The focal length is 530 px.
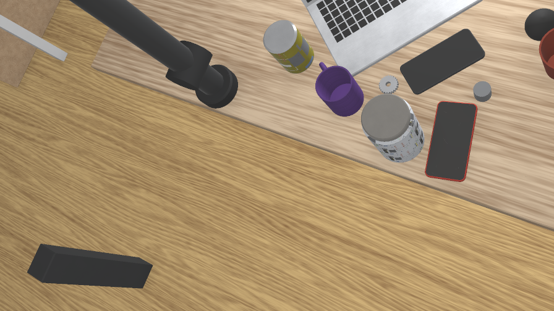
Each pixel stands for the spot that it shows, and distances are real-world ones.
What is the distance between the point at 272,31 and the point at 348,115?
229 millimetres

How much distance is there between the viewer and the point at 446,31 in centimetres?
104.4

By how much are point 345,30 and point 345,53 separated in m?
0.052

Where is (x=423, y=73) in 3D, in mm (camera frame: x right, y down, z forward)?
(285, -159, 1031)

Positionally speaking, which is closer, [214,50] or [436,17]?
[436,17]

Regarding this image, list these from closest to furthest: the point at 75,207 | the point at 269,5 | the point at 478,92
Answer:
the point at 478,92
the point at 269,5
the point at 75,207

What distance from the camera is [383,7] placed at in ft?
3.600

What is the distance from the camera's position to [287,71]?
116.4cm

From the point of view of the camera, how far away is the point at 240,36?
1240 millimetres

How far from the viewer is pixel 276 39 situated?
1064mm

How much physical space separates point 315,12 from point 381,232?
988 millimetres

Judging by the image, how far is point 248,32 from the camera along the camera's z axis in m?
1.233

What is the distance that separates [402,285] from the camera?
1.825 metres

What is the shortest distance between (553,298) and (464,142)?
96.3 centimetres

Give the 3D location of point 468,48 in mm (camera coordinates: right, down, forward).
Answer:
(363, -204, 1009)

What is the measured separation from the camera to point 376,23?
1.095 meters

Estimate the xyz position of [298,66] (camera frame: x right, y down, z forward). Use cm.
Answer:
(4.6, -18.7, 112.1)

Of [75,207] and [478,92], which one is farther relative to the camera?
[75,207]

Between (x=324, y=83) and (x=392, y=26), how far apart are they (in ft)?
0.611

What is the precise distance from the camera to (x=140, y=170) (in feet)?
7.880

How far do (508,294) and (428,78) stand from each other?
993mm

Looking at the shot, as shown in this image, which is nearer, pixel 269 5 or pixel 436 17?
pixel 436 17

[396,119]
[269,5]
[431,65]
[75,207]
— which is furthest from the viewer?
[75,207]
